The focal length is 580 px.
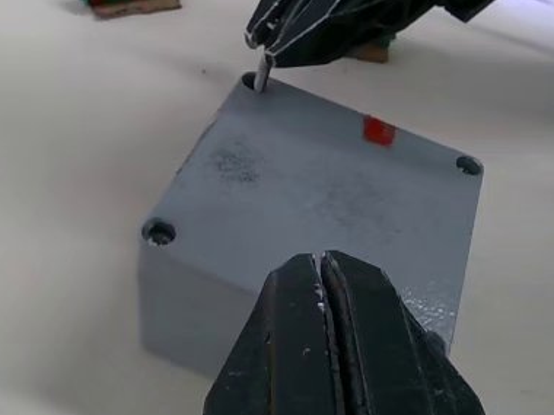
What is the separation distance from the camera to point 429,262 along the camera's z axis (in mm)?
139

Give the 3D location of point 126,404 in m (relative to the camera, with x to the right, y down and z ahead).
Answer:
(-0.041, 0.053, 0.151)

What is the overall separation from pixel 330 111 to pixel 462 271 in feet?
0.19

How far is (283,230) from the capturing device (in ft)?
0.47

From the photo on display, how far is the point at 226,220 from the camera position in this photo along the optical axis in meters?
0.14

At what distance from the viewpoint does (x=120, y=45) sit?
24.6 cm

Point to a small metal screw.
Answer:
(260, 69)

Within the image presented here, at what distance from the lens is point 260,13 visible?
0.511ft

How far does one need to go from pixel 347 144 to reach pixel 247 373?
10.2 cm

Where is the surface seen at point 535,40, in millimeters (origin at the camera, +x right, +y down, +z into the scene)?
(154, -100, 344)

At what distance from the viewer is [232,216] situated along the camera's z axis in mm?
142

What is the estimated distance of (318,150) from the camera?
15.7 cm

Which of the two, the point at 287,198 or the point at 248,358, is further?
the point at 287,198

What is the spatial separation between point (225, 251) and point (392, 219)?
0.04 metres

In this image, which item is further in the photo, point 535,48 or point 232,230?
point 535,48

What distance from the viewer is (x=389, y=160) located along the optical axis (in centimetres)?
15.9

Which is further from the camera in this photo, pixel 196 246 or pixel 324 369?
pixel 196 246

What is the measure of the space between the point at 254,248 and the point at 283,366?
7.4cm
